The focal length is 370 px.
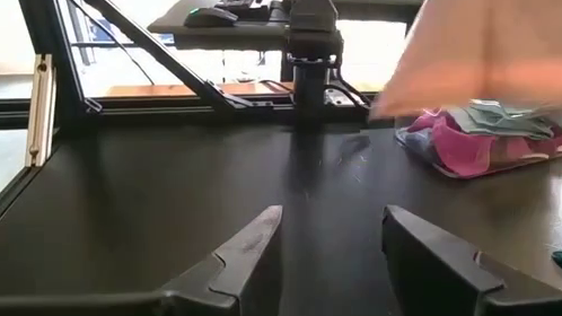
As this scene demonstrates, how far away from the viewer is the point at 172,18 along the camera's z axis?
3.159ft

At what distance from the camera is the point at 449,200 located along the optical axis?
0.405m

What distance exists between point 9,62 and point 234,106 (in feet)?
11.409

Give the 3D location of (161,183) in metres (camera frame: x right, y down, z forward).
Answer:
(-0.137, 0.029, 0.432)

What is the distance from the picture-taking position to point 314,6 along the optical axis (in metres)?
0.516

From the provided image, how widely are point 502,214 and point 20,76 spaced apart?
389.0cm

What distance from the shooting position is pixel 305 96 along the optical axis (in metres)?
0.573

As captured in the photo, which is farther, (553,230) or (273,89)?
(273,89)

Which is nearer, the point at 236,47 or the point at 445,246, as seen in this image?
the point at 445,246

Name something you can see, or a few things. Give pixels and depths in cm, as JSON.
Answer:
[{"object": "black frame post", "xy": [308, 22], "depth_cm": 51.8}]

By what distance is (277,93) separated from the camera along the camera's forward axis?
24.51 inches

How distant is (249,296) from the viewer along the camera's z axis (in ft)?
0.214

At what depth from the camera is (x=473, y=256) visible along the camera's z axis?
0.228 feet

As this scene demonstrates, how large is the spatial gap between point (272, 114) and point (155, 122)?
0.586 ft

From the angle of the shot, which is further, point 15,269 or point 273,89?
point 273,89

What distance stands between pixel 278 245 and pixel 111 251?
0.296 m

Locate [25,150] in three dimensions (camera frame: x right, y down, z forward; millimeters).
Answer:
(-335, -10, 499)

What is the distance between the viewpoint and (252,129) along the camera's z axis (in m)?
0.558
